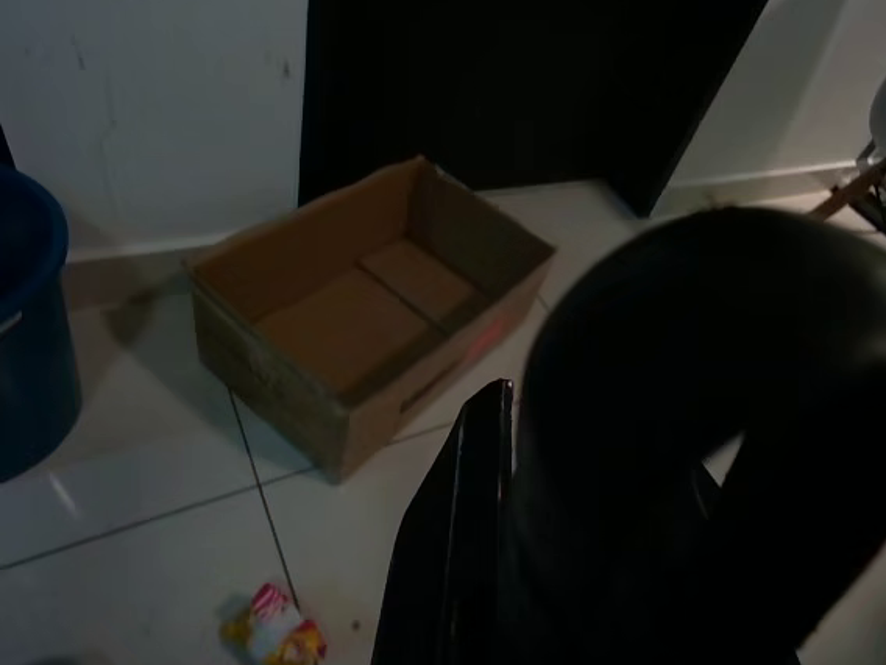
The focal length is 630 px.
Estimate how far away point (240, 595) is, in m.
0.732
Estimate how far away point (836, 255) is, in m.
0.054
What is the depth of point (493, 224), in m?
1.060
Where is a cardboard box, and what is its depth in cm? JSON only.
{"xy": [376, 256], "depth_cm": 113.8}
